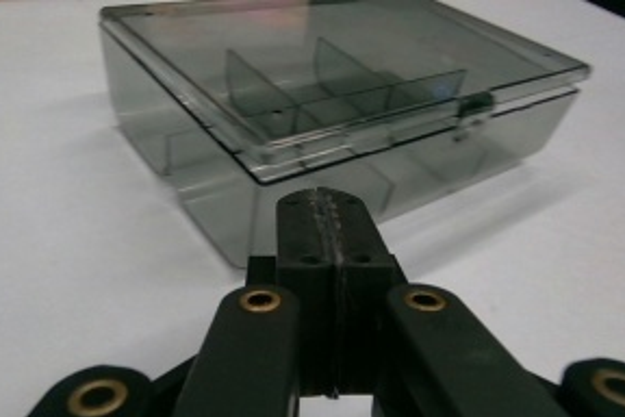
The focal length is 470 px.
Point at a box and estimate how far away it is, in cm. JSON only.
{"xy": [385, 100], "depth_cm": 16.7}
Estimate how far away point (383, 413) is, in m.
0.084
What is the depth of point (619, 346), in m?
0.172
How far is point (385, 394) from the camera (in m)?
0.082
